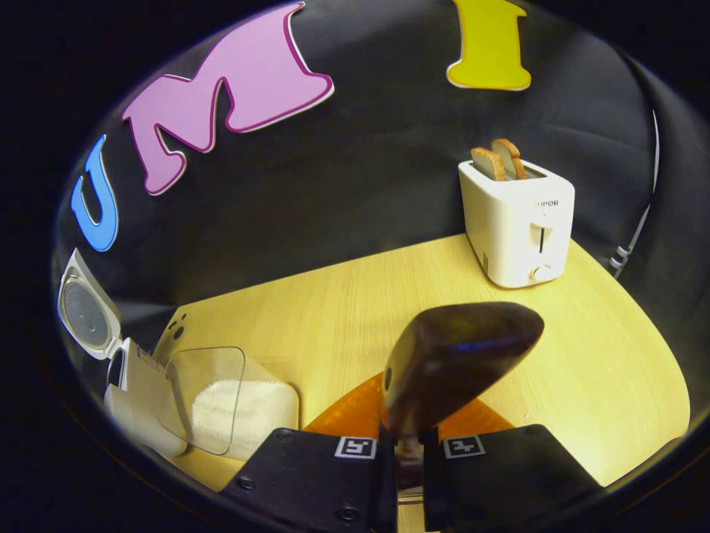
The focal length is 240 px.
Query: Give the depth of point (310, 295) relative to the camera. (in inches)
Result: about 18.0 in
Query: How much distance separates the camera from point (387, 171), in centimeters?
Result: about 34.9 cm
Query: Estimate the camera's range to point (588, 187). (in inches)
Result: about 10.9 in
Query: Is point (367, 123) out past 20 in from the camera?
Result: no
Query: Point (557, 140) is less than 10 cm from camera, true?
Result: no
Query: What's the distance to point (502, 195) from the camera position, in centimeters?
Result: about 20.7 cm
